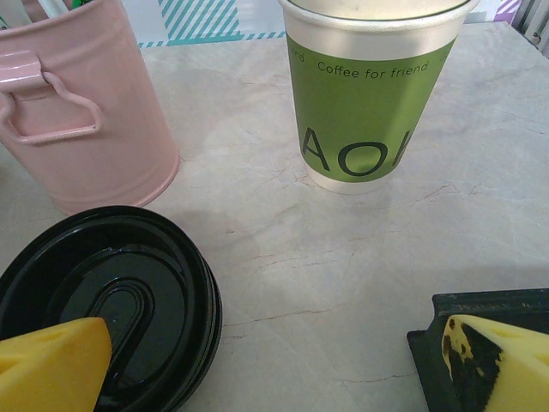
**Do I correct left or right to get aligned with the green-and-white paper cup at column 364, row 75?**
right

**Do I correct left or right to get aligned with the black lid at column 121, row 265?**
left

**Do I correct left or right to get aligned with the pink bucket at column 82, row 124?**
left

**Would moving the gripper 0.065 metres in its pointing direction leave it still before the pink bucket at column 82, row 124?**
yes

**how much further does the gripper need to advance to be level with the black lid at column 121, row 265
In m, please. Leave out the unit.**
0.060

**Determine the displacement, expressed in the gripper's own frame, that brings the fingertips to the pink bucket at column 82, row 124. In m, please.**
0.095 left, 0.036 up, 0.099 forward

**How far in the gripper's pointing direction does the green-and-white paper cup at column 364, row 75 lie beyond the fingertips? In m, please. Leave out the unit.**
0.087

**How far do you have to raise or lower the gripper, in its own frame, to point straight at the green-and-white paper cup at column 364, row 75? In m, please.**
0.060 up

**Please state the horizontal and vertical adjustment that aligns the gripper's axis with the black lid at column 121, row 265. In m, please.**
0.071 left, 0.021 down

